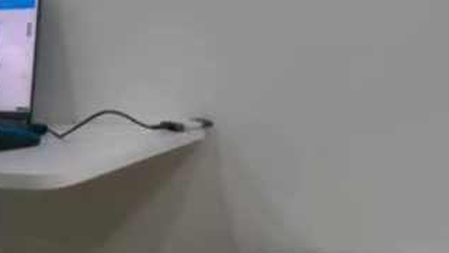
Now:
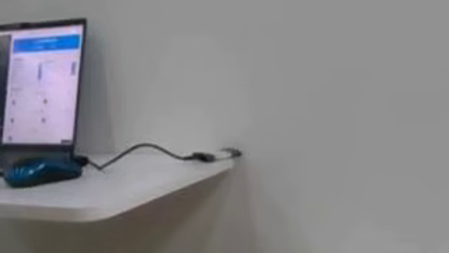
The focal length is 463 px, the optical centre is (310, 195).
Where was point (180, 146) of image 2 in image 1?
[147, 114]
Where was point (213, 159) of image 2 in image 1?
[183, 129]
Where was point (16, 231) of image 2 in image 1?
out of view
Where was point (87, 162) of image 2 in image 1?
[46, 130]
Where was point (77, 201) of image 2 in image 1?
[36, 168]
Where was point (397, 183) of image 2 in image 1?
[373, 155]
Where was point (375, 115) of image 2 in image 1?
[351, 85]
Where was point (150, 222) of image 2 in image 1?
[116, 196]
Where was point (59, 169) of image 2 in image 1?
[15, 134]
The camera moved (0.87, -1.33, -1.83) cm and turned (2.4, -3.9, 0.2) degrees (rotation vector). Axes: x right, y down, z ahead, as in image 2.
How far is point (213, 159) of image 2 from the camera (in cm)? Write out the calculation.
In image 1: (183, 129)
Lens distortion: small
With the camera's turn undone = (183, 129) rotated by (-2.4, 3.9, -0.2) degrees = (217, 150)
Shift in y = 150 − 159 = -9 px, too small to triangulate
Estimated depth ≈ 73.5 cm
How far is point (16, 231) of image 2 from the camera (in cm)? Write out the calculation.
In image 1: out of view, so can't triangulate
Estimated depth ≈ 99.4 cm
